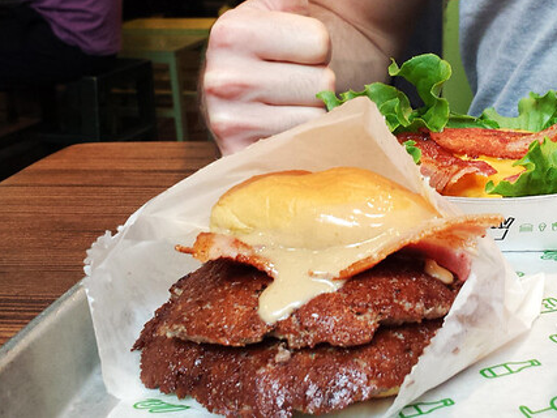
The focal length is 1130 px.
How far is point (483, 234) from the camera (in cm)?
38.9
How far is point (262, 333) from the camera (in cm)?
35.5
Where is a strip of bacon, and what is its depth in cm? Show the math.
Pixel: (421, 241)
Endpoints: (181, 251), (500, 222)
Span in the image = sqrt((500 - 181)^2 + (251 - 222)^2) = 320 px
Actual span ≈ 10.8 cm
Distance from the camera = focal length * actual span / span in the image = 1130 * 10.8 / 320 = 38.1 cm
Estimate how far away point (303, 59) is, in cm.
51.7
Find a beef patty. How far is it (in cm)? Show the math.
Pixel: (313, 321)
Endpoints: (149, 321), (454, 298)
Span in the image = sqrt((454 - 149)^2 + (321 - 298)^2) = 306 px
Actual span ≈ 9.9 cm
Distance from the camera = focal length * actual span / span in the image = 1130 * 9.9 / 306 = 36.6 cm
